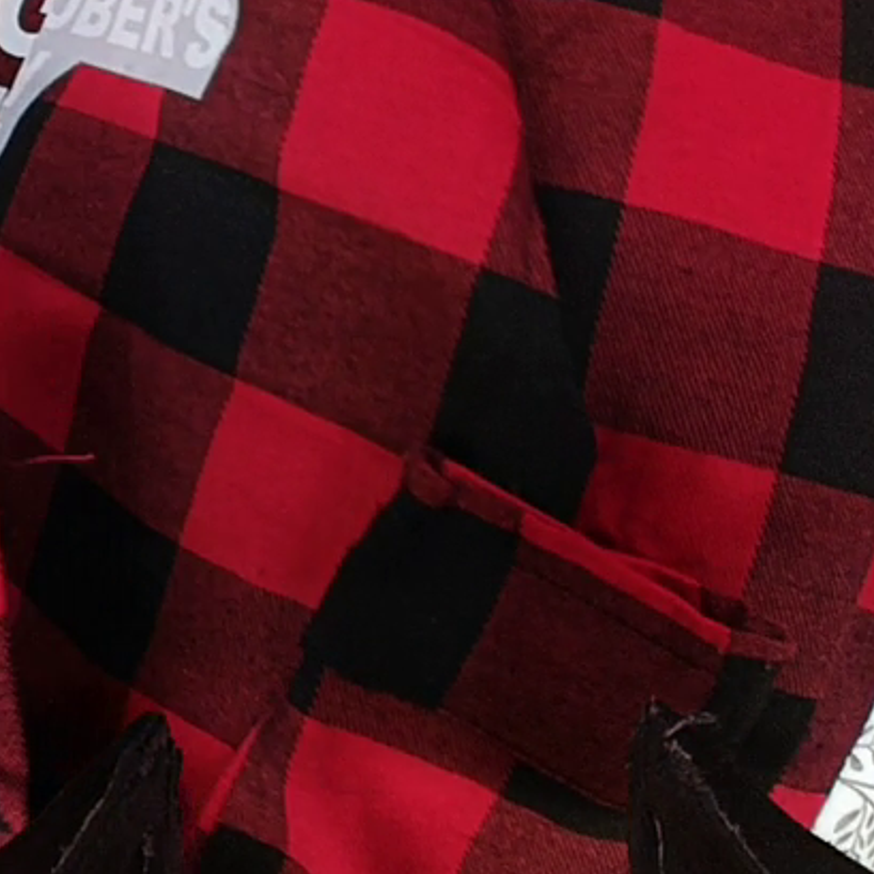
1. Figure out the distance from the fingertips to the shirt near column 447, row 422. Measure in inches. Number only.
2.1
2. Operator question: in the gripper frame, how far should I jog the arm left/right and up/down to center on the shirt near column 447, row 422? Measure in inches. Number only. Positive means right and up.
[0.3, 1.1]
